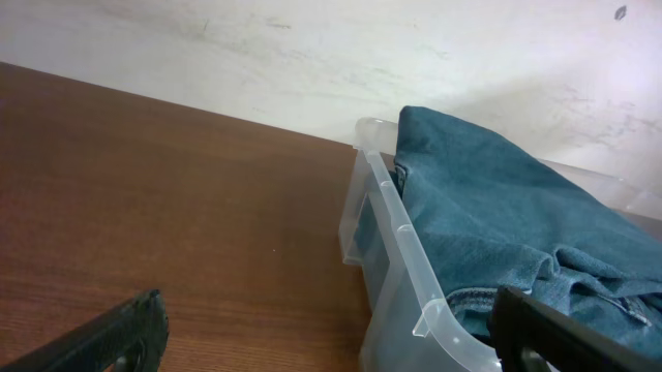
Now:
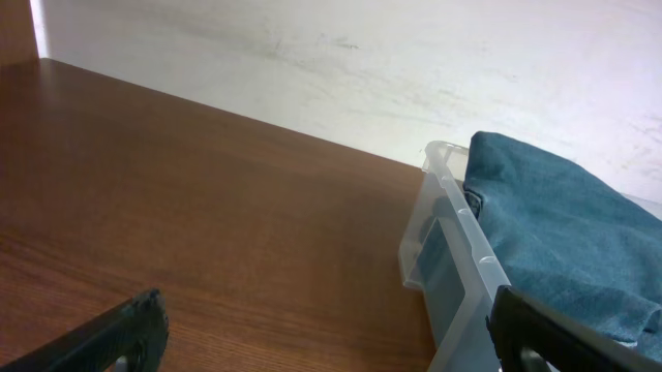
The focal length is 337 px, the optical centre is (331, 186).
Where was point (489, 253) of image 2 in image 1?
[407, 222]
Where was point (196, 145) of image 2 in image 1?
[120, 136]
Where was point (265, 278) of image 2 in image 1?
[198, 269]
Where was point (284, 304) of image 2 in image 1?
[219, 293]
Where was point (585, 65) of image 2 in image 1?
[508, 41]
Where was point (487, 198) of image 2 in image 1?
[412, 170]
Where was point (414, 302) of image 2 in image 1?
[353, 278]
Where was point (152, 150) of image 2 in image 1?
[68, 144]
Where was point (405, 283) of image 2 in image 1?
[345, 260]
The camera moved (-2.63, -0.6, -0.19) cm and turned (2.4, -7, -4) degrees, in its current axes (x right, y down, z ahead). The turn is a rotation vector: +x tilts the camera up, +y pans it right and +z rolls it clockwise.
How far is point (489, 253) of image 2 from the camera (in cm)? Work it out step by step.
Same point in image 1: (407, 222)
Lens distortion: small
Without the rotation = (407, 222) rotated by (-2.4, 7, 4) degrees = (449, 245)
Parallax in x = 449 - 489 = -40 px
Pixels from centre = 449 - 331 = 118 px
Depth = (focal length × move right - pixels from centre × move ahead) / parallax = (337 × (-2.63) - 118 × (-0.19)) / (-40) = (-886.31 - (-22.42)) / (-40) = -863.89 / (-40) = 21.6 cm
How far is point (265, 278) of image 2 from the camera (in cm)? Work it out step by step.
Same point in image 1: (198, 269)
Lens distortion: small
Without the rotation = (198, 269) rotated by (-2.4, 7, 4) degrees = (237, 273)
Parallax in x = 237 - 265 = -28 px
Pixels from centre = 237 - 331 = -94 px
Depth = (focal length × move right - pixels from centre × move ahead) / parallax = (337 × (-2.63) - (-94) × (-0.19)) / (-28) = (-886.31 - 17.86) / (-28) = -904.17 / (-28) = 32.3 cm
